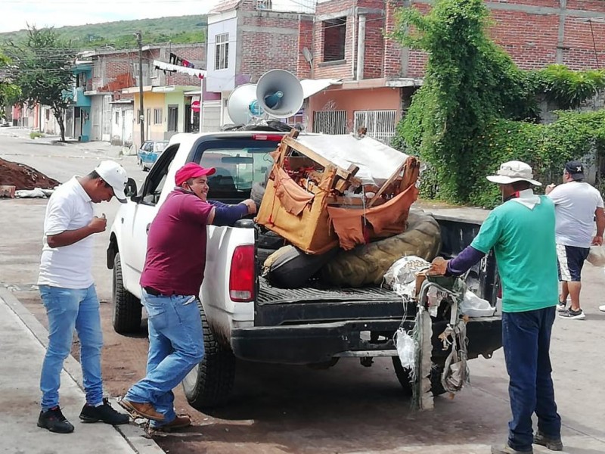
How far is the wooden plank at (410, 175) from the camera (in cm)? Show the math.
Edges: (409, 155), (404, 190)
Actual span ≈ 25.2 cm
Apparent span = √((409 - 404)² + (190 - 155)²) = 35 px
Focal length ≈ 850 px
Depth = focal length · actual span / apparent span = 850 · 25.2 / 35 = 612.0 cm
